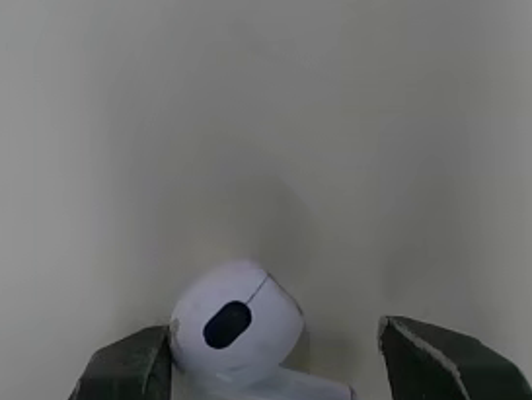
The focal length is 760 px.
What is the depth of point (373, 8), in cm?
9.1
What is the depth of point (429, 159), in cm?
9.6
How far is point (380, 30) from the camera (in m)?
0.09
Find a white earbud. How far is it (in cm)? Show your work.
Pixel: (236, 326)
Endpoints: (226, 398), (303, 321)
Apparent span = √((303 - 226)² + (398 - 321)²) = 109 px
Actual span ≈ 1.4 cm
Depth = focal length · actual span / apparent span = 760 · 1.4 / 109 = 9.8 cm
